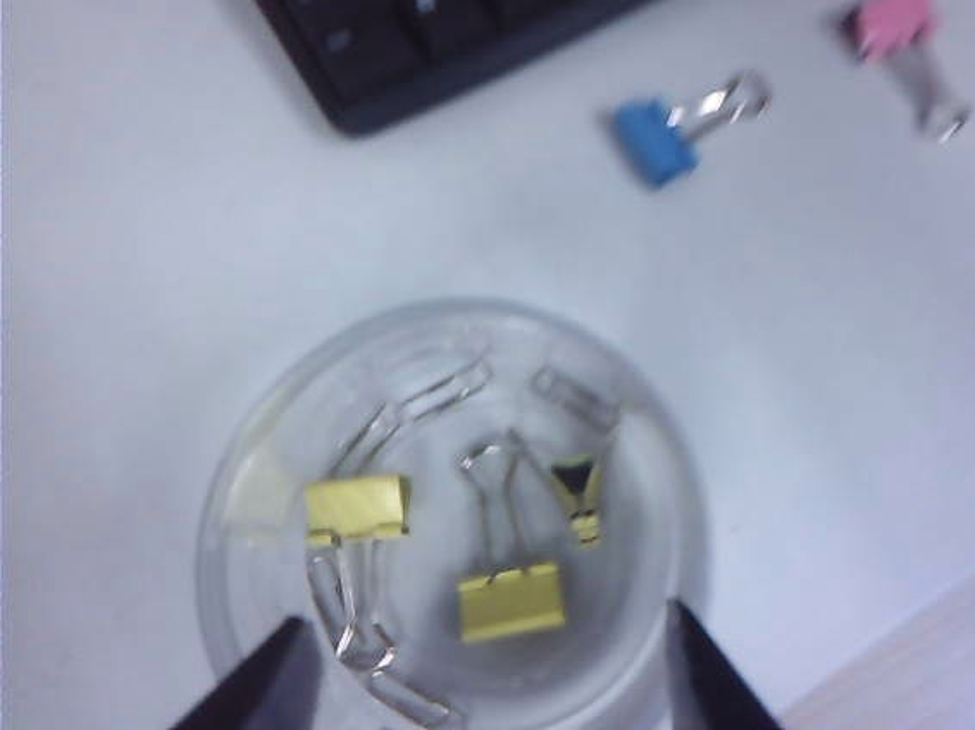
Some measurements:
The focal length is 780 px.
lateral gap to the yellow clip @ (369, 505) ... 4.3 cm left
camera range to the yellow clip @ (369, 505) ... 20.3 cm
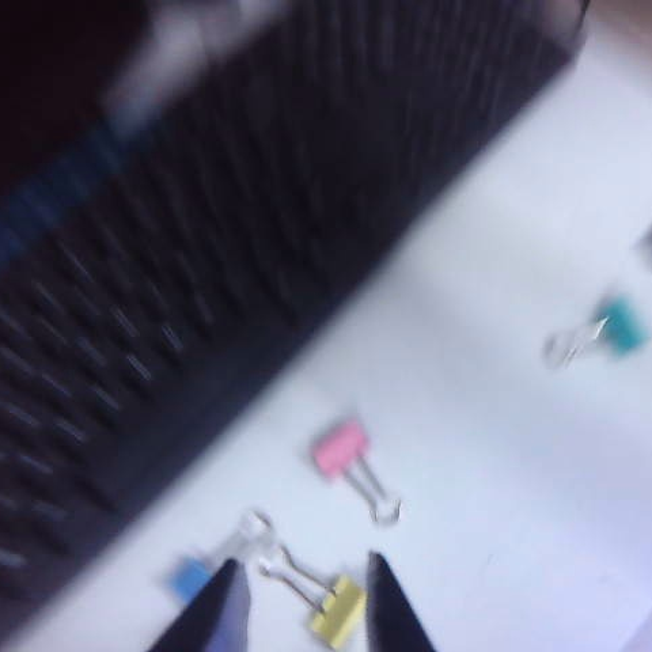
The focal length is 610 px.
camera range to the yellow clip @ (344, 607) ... 26.5 cm
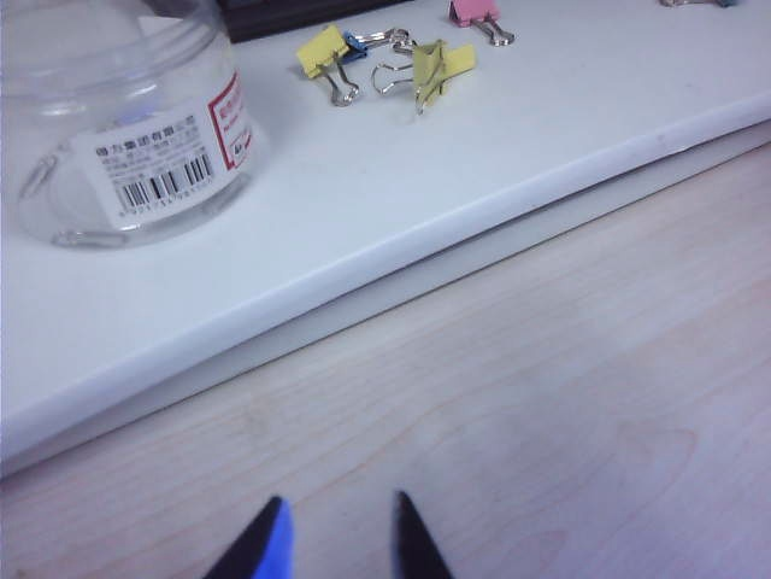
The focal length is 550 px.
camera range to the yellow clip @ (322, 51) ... 28.2 cm
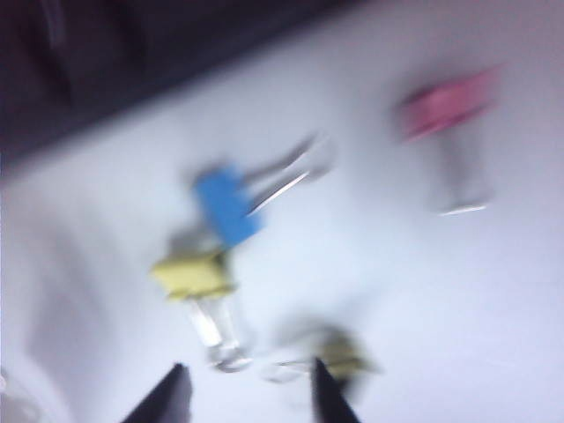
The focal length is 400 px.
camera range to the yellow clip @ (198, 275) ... 12.4 cm
